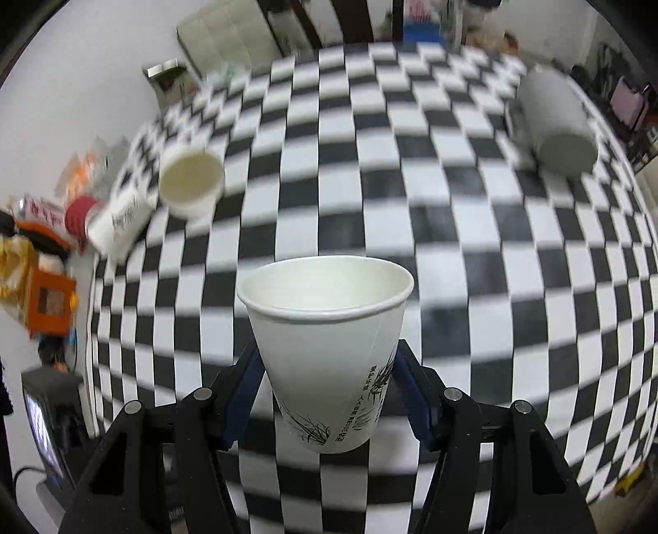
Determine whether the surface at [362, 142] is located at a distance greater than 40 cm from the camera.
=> no
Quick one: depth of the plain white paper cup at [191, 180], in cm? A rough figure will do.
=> 19 cm
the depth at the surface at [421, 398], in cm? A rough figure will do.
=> 8 cm
